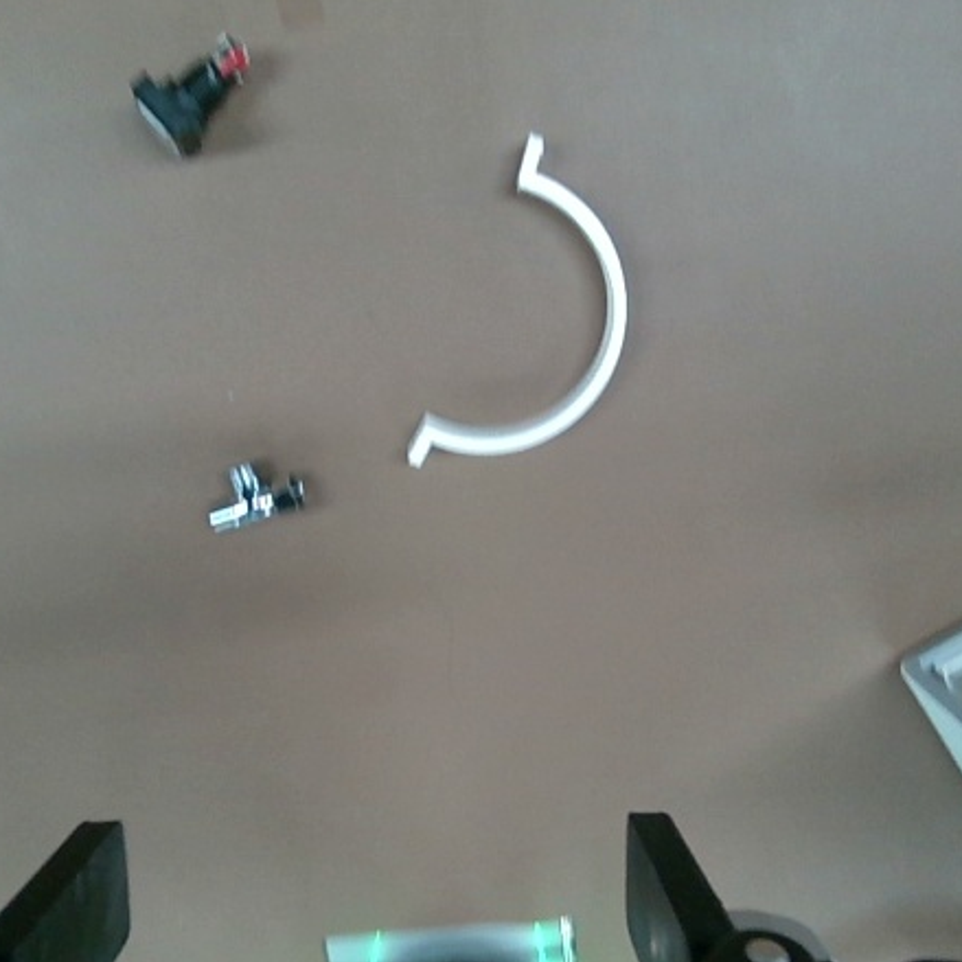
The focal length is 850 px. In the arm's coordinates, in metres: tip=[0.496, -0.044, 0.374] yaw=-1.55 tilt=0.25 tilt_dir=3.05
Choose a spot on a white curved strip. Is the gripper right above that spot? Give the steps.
White curved strip: pixel (443, 434)
Going straight down, the gripper lands at: (432, 414)
Offset right in the image ≈ 0.007 m
Offset up in the image ≈ -0.010 m
Image right, in the arm's axes = (cos(yaw), sin(yaw)) = (cos(-1.55), sin(-1.55)) = (0.021, -1.000)
Image up, in the arm's axes = (-sin(yaw), cos(yaw)) = (1.000, 0.021)
Move = offset right × image right + offset up × image up = 0.007 × (0.021, -1.000) + (-0.010) × (1.000, 0.021) = (-0.010, -0.007) m
Goal = tip + move = (0.496, -0.044) + (-0.010, -0.007) = (0.486, -0.051) m
Distance to move = √((-0.010)² + (-0.007)²) = 0.012 m
Lined up (within 0.02 m)? 0.012 < 0.02, so yes
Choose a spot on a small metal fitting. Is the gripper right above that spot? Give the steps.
Small metal fitting: pixel (259, 500)
Going straight down, the gripper lands at: (432, 414)
Offset right in the image ≈ -0.108 m
Offset up in the image ≈ -0.050 m
Image right, in the arm's axes = (cos(yaw), sin(yaw)) = (cos(-1.55), sin(-1.55)) = (0.021, -1.000)
Image up, in the arm's axes = (-sin(yaw), cos(yaw)) = (1.000, 0.021)
Move = offset right × image right + offset up × image up = -0.108 × (0.021, -1.000) + (-0.050) × (1.000, 0.021) = (-0.052, 0.107) m
Goal = tip + move = (0.496, -0.044) + (-0.052, 0.107) = (0.444, 0.063) m
Distance to move = √((-0.052)² + 0.107²) = 0.119 m
Lined up (within 0.02 m)? 0.119 ≥ 0.02, so no
